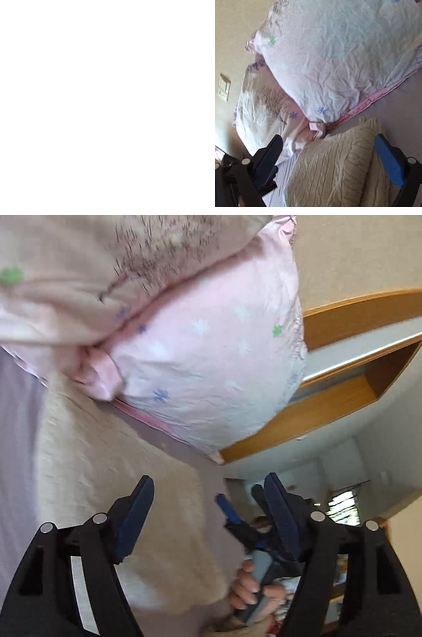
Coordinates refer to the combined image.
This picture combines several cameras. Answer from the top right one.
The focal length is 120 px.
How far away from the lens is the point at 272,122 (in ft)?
1.25

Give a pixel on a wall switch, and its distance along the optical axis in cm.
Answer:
[224,87], 51.9 cm

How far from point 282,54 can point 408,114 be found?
26.6 centimetres

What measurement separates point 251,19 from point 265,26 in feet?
0.53

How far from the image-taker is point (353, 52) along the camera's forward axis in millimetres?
180

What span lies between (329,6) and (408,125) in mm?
229

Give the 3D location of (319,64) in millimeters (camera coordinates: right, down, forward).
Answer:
(1, -69, 210)

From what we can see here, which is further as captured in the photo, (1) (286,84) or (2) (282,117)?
(2) (282,117)

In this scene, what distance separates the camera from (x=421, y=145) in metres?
0.12

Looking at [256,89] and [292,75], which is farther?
[256,89]

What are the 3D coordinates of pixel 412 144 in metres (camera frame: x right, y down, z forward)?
(0.134, 0.060, 0.131)

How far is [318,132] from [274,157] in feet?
0.83

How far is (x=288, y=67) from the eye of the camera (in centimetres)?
24.7

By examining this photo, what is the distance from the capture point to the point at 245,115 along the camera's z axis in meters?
0.41

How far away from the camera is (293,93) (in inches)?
11.09

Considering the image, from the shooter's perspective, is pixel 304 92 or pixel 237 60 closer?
pixel 304 92

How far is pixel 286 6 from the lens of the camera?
0.614ft

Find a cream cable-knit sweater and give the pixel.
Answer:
[335,174]

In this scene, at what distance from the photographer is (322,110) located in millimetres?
279
